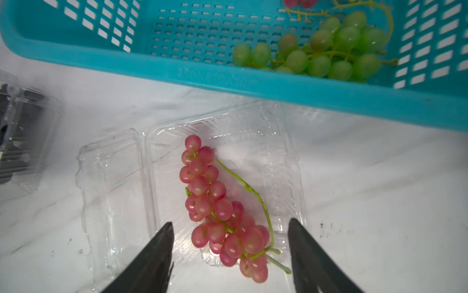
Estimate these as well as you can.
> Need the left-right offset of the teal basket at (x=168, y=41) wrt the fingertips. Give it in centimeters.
8 centimeters left.
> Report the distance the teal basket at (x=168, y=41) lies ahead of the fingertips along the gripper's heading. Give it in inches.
7 inches from the fingertips.
